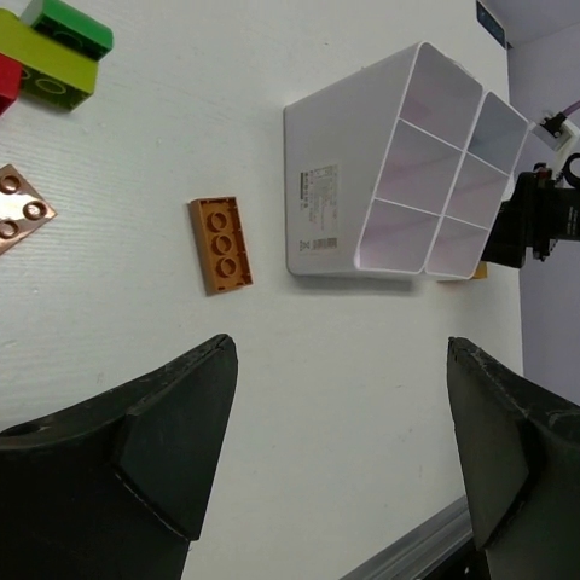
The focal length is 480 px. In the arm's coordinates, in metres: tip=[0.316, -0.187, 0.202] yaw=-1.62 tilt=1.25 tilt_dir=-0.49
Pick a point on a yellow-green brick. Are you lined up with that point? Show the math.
Yellow-green brick: pixel (58, 75)
Spot straight below the gripper: (84, 352)
Error right in the image ≈ -0.038 m
Error up in the image ≈ 0.135 m
Image right, in the arm's axes = (cos(yaw), sin(yaw)) = (cos(-1.62), sin(-1.62)) = (-0.049, -0.999)
Image up, in the arm's axes = (-sin(yaw), cos(yaw)) = (0.999, -0.049)
Move = error right × image right + error up × image up = -0.038 × (-0.049, -0.999) + 0.135 × (0.999, -0.049) = (0.137, 0.031) m
Goal = tip + move = (0.316, -0.187) + (0.137, 0.031) = (0.453, -0.156) m
Distance to move = √(0.137² + 0.031²) = 0.140 m
Lined up (within 0.02 m)? 0.140 ≥ 0.02, so no
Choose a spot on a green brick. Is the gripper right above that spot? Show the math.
Green brick: pixel (82, 27)
Spot straight below the gripper: (84, 352)
Error right in the image ≈ -0.035 m
Error up in the image ≈ 0.156 m
Image right, in the arm's axes = (cos(yaw), sin(yaw)) = (cos(-1.62), sin(-1.62)) = (-0.049, -0.999)
Image up, in the arm's axes = (-sin(yaw), cos(yaw)) = (0.999, -0.049)
Move = error right × image right + error up × image up = -0.035 × (-0.049, -0.999) + 0.156 × (0.999, -0.049) = (0.158, 0.027) m
Goal = tip + move = (0.316, -0.187) + (0.158, 0.027) = (0.474, -0.160) m
Distance to move = √(0.158² + 0.027²) = 0.160 m
Lined up (within 0.02 m)? 0.160 ≥ 0.02, so no
